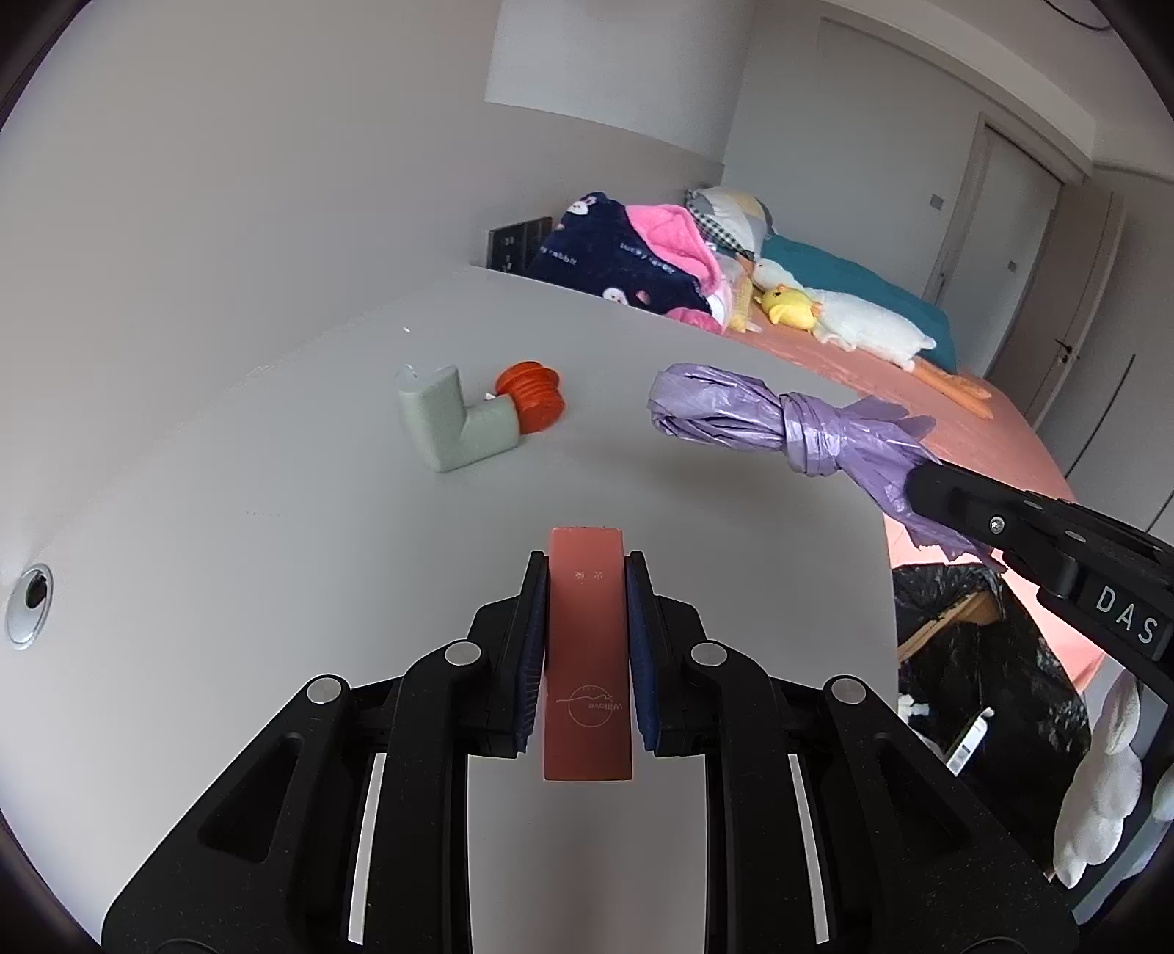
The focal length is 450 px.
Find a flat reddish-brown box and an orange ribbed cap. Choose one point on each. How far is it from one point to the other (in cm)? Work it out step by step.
Flat reddish-brown box: at (588, 661), depth ≈ 9.8 cm
Orange ribbed cap: at (533, 393), depth ≈ 26.7 cm
Gap across the image ≈ 9.5 cm
Depth gap = 26.7 - 9.8 = 16.9 cm
Distance = √(gap across the image² + depth gap²) = √(9.5² + 16.9²) = 19.4 cm
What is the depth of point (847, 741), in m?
0.052
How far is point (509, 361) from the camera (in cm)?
35.4
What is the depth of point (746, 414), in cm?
13.6
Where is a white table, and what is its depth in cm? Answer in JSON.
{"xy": [294, 529], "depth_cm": 20.0}
